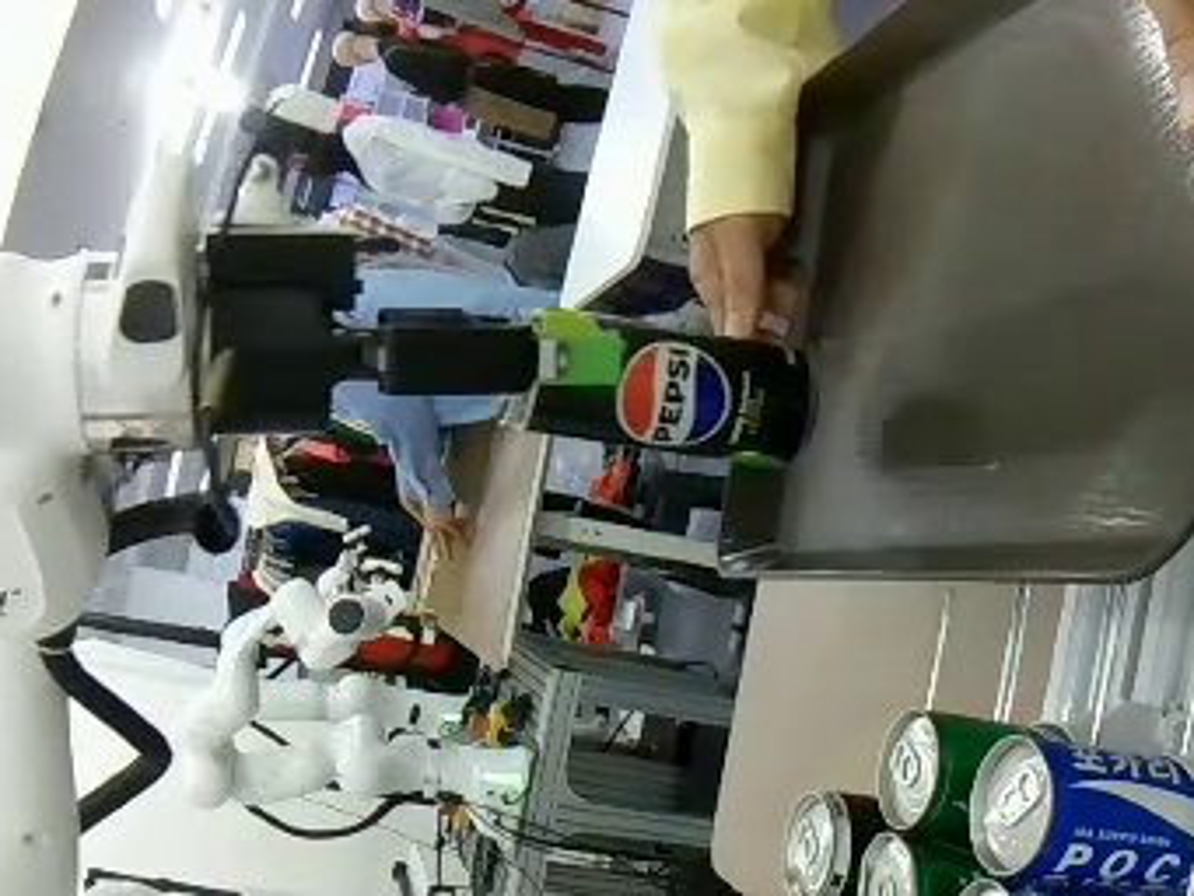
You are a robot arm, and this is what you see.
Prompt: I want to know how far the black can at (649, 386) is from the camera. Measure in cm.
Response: 54.0

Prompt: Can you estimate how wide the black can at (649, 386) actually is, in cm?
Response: 5.1

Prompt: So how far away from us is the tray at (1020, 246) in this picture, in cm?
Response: 48.6

